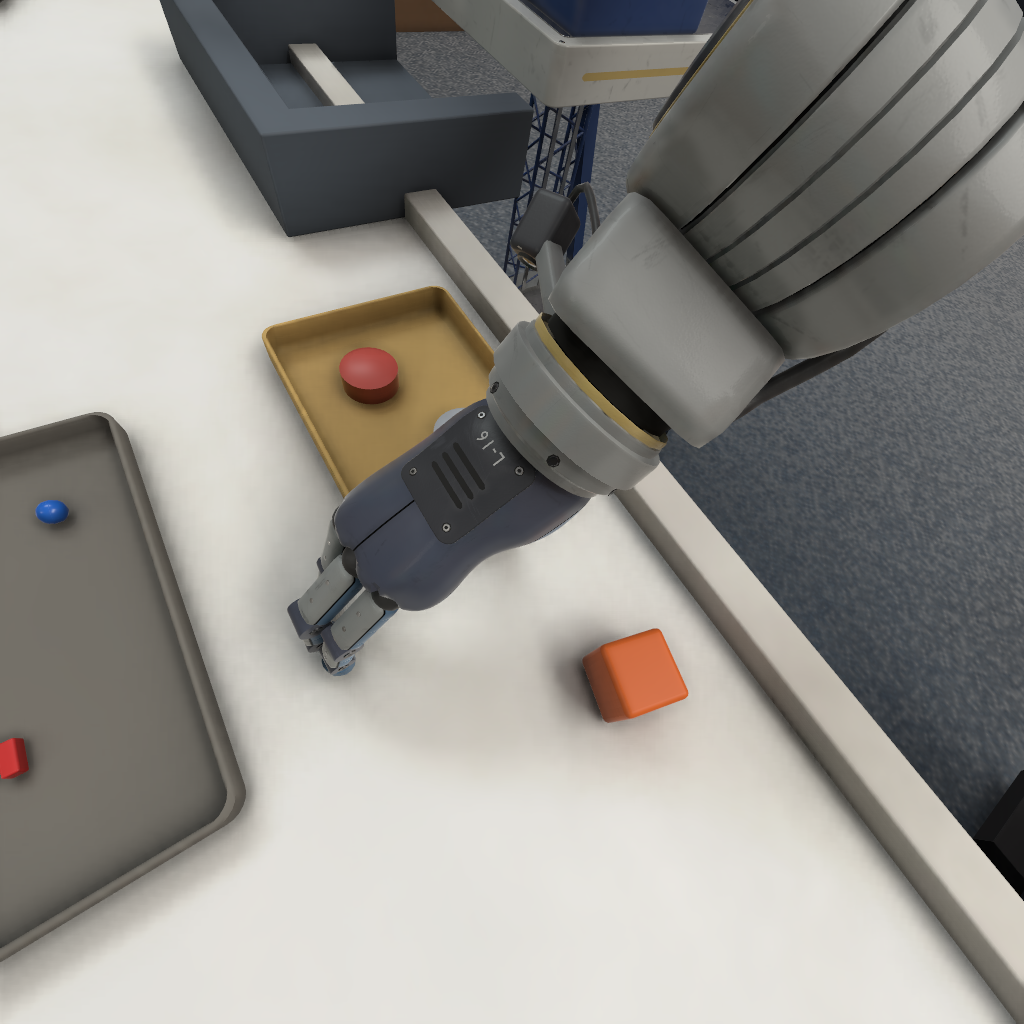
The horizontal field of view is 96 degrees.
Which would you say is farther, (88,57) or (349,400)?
(88,57)

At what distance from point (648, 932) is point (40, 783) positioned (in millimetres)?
257

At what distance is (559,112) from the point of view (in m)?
0.914

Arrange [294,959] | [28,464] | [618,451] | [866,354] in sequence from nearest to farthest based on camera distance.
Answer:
1. [618,451]
2. [294,959]
3. [28,464]
4. [866,354]

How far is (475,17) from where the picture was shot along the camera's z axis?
1.530 feet

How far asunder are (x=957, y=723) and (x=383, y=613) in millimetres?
1502

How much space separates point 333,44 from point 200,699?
2.131 ft

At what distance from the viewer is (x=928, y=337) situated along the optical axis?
72.26 inches

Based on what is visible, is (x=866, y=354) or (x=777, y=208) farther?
(x=866, y=354)

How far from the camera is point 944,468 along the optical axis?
1.491m

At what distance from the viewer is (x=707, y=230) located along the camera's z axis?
11.2 cm

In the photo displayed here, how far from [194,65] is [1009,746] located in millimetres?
1852

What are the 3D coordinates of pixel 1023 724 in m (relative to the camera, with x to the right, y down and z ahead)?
(1.234, 0.513, 1.111)

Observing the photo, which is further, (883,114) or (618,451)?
(618,451)

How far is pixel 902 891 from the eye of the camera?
0.219 metres

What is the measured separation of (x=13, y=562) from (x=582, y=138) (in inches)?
47.11

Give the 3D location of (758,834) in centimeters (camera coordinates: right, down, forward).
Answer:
(11.8, 15.5, 22.1)

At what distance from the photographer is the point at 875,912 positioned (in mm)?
213

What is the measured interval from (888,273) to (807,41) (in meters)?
0.047

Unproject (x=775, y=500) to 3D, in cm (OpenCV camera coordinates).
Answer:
(75.1, -3.3, 131.2)

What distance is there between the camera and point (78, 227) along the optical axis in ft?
1.090

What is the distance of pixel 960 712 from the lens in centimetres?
109.8

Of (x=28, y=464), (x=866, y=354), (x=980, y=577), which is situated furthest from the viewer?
(x=866, y=354)
